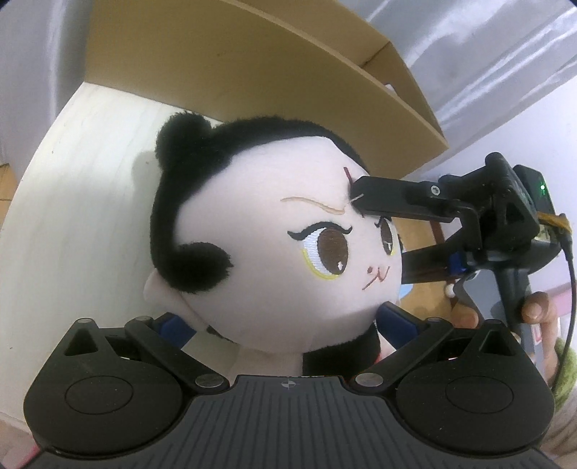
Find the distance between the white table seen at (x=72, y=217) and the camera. around 0.138 metres
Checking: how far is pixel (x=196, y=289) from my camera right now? around 0.108 metres
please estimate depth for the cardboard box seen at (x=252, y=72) around 0.186 metres
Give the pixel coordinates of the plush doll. (x=274, y=238)
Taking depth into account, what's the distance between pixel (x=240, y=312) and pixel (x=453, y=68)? around 0.763 metres
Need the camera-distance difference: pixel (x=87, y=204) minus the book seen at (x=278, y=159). book not visible
